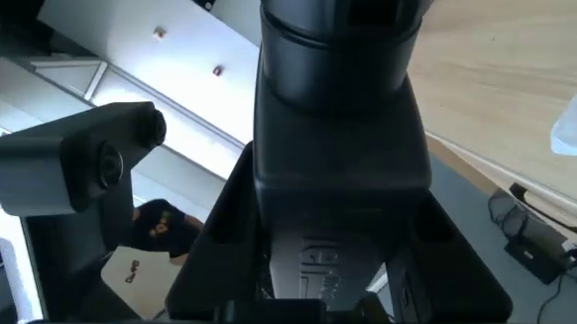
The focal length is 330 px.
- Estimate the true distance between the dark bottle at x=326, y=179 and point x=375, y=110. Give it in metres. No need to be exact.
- 0.02 m
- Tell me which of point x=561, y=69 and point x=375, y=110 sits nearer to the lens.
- point x=375, y=110
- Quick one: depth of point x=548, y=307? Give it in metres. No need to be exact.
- 1.03 m
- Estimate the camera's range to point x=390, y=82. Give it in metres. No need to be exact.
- 0.07 m
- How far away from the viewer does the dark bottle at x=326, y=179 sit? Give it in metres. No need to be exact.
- 0.07 m
